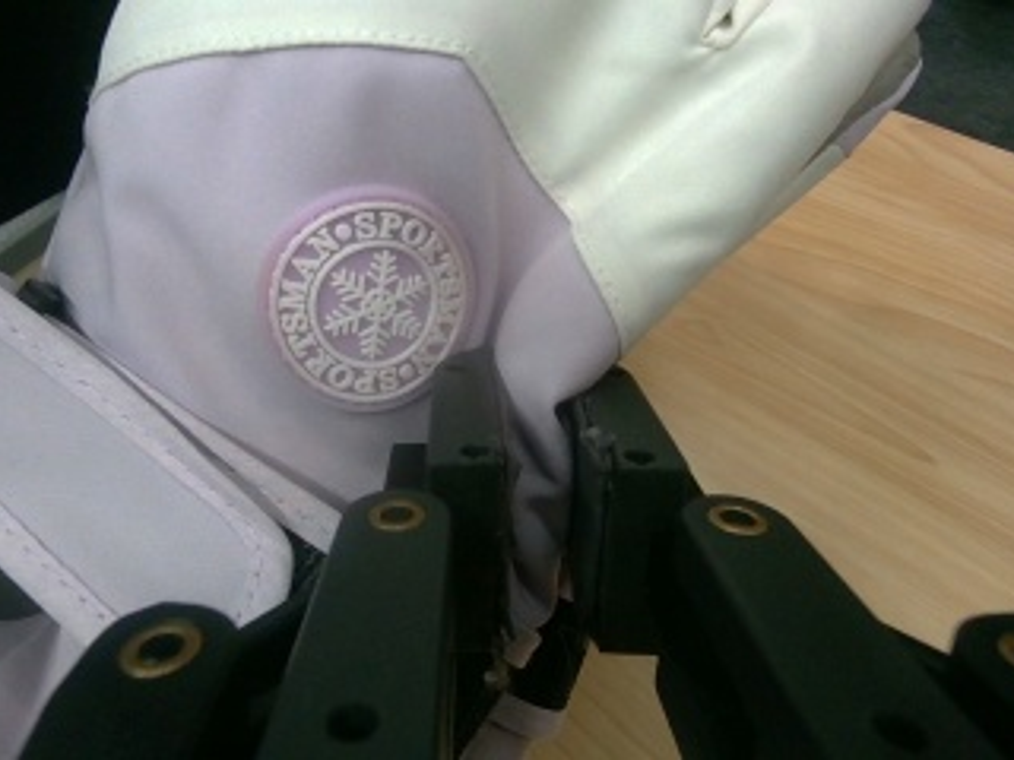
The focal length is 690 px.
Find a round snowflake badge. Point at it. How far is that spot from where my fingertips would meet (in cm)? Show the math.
Where the fingertips would meet: at (512, 432), depth ≈ 11.2 cm
Round snowflake badge: at (372, 299), depth ≈ 9.2 cm
Ahead = object depth - fingertip depth = 9.2 - 11.2 = -2.0 cm
Right of the fingertips ≈ -2.0 cm
Down from the fingertips ≈ -1.9 cm
Distance = √(ahead² + right² + down²) = √((-2.0)² + (-2.0)² + (-1.9)²) = 3.4 cm
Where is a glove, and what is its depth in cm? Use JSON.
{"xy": [581, 96], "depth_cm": 9.1}
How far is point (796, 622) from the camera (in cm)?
5.6
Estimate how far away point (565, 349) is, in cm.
9.3
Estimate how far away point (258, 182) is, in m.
0.086
